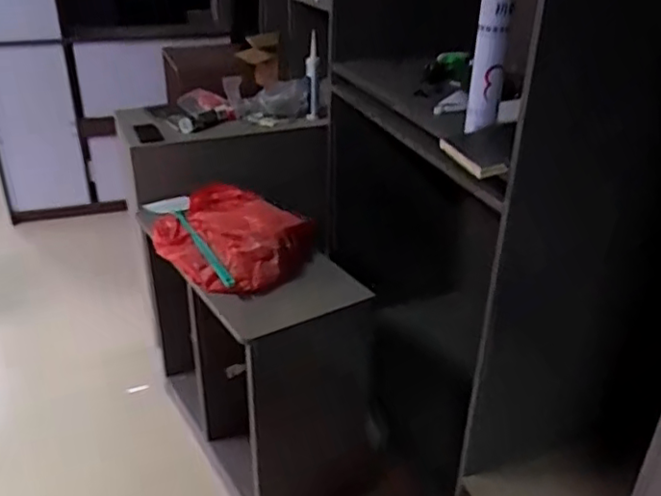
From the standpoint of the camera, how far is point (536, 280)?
1.62 m

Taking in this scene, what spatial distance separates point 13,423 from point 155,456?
544 mm

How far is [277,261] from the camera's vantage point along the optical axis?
1.47 meters

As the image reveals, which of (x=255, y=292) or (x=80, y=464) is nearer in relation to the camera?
(x=255, y=292)

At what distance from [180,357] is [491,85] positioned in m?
1.33

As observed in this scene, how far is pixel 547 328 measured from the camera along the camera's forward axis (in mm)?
1659

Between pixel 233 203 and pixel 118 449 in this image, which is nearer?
pixel 233 203

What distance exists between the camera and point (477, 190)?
120.3cm

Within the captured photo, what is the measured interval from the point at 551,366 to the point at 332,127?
1.02 meters

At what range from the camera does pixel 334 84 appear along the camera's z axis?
1988mm

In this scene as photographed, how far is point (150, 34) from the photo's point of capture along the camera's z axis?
2666mm

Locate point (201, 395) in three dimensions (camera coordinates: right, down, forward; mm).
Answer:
(-395, 450, 1906)

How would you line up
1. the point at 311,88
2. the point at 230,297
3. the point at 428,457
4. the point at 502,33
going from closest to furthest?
1. the point at 502,33
2. the point at 230,297
3. the point at 428,457
4. the point at 311,88

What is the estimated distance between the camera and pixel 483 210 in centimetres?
228.1

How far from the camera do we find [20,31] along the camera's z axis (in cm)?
232.3

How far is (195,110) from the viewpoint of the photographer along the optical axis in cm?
213.8

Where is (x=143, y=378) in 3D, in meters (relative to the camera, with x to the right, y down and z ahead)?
(-0.609, 0.427, 2.027)

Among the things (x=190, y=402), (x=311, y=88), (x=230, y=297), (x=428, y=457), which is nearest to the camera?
(x=230, y=297)

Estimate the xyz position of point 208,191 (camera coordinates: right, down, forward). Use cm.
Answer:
(-35.0, -16.3, 179.0)

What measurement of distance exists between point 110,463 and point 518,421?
4.032 feet

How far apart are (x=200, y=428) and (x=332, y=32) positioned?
4.526 feet

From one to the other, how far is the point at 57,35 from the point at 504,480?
2.27 metres

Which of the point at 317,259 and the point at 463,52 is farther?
the point at 463,52
